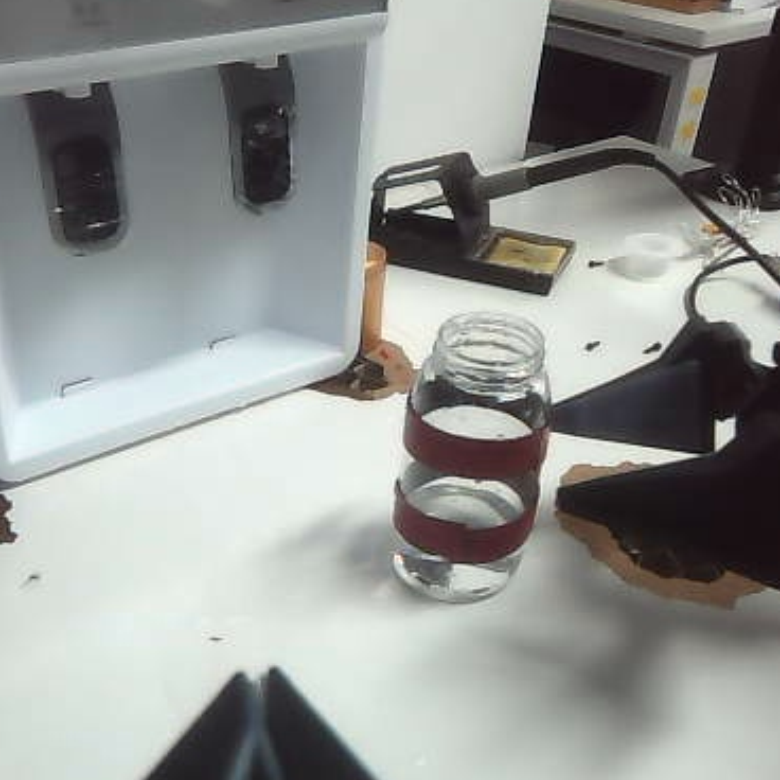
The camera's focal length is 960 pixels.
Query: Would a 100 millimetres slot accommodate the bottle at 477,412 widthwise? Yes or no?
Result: Yes.
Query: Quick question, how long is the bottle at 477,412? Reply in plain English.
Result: The actual length of the bottle at 477,412 is close to 136 millimetres.
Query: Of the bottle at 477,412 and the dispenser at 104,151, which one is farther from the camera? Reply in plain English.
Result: Ranking the dispenser at 104,151 and the bottle at 477,412 by depth, the farther comes out as the dispenser.
